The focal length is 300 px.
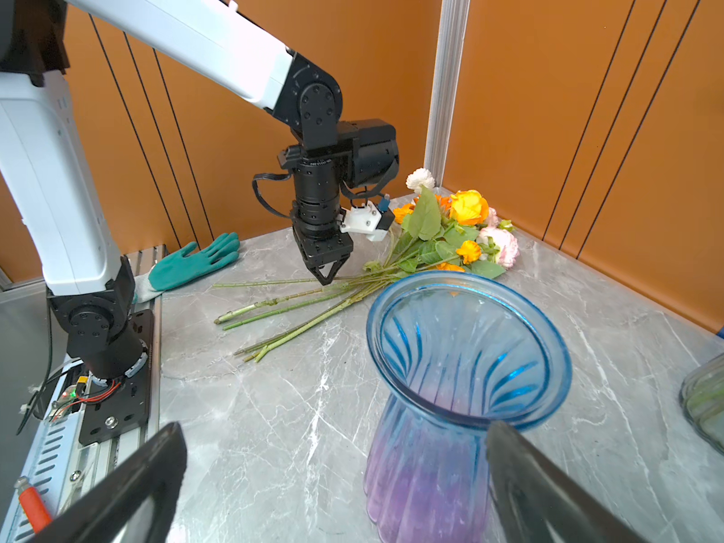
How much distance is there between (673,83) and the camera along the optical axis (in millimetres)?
460

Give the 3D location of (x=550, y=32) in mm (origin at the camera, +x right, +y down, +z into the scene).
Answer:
(331, -396, 561)

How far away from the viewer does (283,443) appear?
33.8 cm

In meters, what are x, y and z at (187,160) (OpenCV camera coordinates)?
(-0.361, -0.212, 0.591)

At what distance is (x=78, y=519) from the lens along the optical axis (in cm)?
5.7

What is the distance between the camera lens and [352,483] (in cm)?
31.2

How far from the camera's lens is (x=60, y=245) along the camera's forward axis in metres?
0.274

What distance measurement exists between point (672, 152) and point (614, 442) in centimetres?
40.2

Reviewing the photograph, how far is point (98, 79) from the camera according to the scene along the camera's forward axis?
18.43 inches

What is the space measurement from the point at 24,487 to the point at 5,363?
9.12 inches

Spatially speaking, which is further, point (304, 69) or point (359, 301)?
point (359, 301)

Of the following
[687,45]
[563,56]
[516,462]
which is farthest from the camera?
[563,56]

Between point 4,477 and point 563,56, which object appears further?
point 563,56

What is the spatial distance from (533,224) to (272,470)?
67.4 cm

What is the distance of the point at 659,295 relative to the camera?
0.550m

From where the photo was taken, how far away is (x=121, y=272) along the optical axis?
1.109ft

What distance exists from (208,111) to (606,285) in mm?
778
